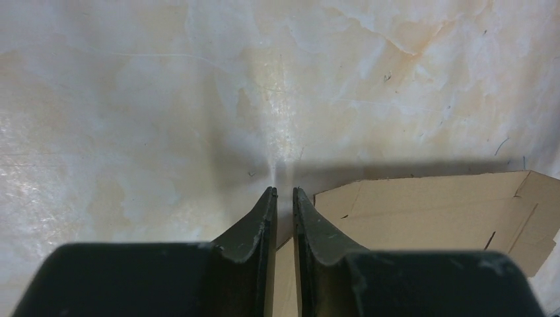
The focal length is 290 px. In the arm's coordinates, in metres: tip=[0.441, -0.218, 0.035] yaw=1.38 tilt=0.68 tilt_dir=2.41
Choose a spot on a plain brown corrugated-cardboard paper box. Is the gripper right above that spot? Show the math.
Plain brown corrugated-cardboard paper box: pixel (492, 211)
Going straight down, the gripper lands at: (272, 183)
Error right in the picture ≈ 0.216 m
Error up in the picture ≈ -0.061 m
Picture right, in the arm's axes = (cos(yaw), sin(yaw)) = (cos(1.38), sin(1.38)) = (0.190, 0.982)
Picture up, in the arm's axes = (-sin(yaw), cos(yaw)) = (-0.982, 0.190)
Move = error right × picture right + error up × picture up = 0.216 × (0.190, 0.982) + (-0.061) × (-0.982, 0.190) = (0.101, 0.201) m
Goal = tip + move = (0.441, -0.218) + (0.101, 0.201) = (0.542, -0.017) m
Distance to move = √(0.101² + 0.201²) = 0.225 m
Lined up (within 0.02 m)? 0.225 ≥ 0.02, so no
